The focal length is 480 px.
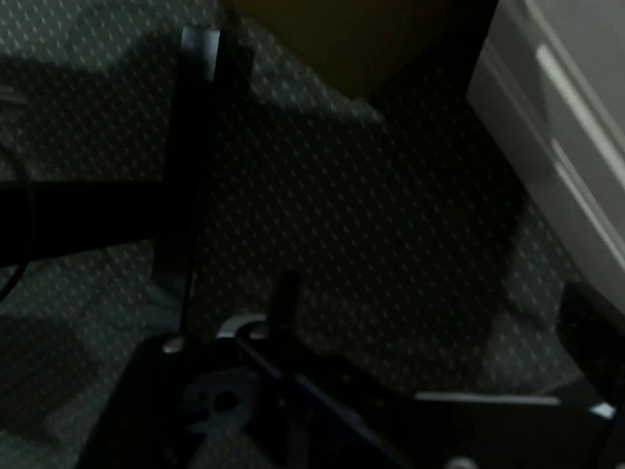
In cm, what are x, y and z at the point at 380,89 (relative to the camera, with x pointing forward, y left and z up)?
(79.6, -11.5, 24.3)

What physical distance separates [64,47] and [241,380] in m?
1.030

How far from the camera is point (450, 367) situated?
82.5 cm

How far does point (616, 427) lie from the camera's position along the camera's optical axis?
76 mm

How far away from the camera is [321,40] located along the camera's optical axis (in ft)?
1.539

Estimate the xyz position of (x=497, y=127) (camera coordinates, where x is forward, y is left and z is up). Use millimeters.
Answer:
(690, -274, 158)

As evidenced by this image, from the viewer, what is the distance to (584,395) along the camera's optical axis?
745mm

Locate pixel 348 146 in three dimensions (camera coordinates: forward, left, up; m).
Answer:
(0.821, -0.063, 0.151)

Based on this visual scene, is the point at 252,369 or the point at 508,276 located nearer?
the point at 252,369

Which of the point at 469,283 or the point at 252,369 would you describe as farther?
the point at 469,283

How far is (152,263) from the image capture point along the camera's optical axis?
3.164 feet

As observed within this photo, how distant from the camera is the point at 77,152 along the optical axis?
0.972 metres

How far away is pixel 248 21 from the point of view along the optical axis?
33.18 inches

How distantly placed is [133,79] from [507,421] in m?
0.966

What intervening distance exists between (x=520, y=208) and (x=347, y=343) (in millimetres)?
383

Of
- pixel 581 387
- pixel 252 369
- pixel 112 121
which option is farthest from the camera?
pixel 112 121

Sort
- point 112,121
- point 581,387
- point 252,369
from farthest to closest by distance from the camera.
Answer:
1. point 112,121
2. point 581,387
3. point 252,369

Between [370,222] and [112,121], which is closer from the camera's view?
[370,222]

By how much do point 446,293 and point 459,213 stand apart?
141 millimetres

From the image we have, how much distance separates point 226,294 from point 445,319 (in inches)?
16.06

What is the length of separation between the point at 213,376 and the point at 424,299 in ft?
2.448

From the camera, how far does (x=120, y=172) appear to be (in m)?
0.951

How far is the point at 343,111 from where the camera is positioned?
816 mm
